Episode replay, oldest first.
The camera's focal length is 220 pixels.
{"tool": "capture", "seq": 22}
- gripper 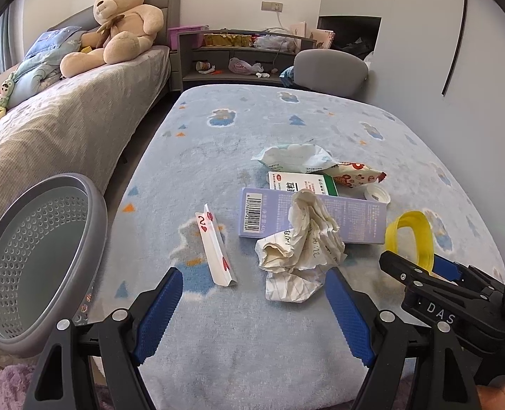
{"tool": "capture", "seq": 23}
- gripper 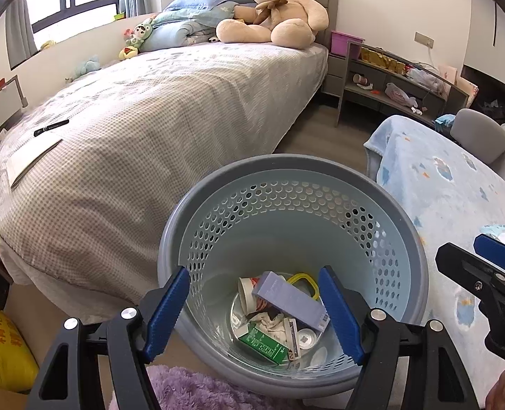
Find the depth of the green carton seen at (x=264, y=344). 27.4 centimetres
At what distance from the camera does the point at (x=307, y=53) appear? 91.3 centimetres
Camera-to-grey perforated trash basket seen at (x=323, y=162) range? 26.5 centimetres
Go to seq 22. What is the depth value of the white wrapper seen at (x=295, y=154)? 24.3 centimetres
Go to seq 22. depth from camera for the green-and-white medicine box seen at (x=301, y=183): 23.8 centimetres
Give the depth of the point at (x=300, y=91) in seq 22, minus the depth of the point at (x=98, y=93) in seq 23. 15.5 centimetres
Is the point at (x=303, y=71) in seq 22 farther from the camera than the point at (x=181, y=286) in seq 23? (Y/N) Y
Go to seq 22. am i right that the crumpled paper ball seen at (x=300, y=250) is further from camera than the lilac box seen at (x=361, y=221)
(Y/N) N
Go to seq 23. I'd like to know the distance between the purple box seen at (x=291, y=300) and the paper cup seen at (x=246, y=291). 7.6 centimetres
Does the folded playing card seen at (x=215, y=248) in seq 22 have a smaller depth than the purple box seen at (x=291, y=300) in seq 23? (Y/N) Y
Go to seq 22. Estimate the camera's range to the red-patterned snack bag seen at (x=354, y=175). 25.0 centimetres
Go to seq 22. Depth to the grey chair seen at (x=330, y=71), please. 77.9 centimetres
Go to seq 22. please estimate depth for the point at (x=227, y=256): 19.6 centimetres
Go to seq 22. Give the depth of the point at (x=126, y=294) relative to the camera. 15.9 centimetres
